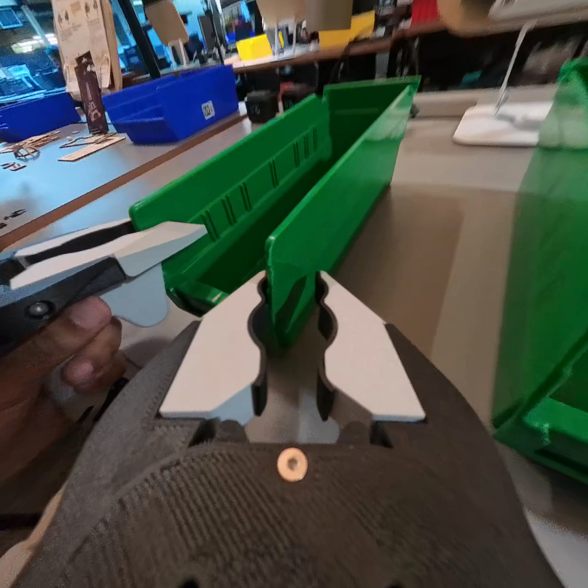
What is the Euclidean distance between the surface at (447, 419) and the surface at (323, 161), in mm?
Estimated: 315 millimeters.
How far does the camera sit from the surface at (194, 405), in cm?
Around 6.5 centimeters.
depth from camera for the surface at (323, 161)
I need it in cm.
Roughly 30.8 centimeters.
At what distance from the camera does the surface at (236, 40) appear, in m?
Roughly 4.609 meters.
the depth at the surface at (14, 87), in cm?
The camera is 393.9 centimeters from the surface at (14, 87).
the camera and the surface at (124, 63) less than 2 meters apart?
no
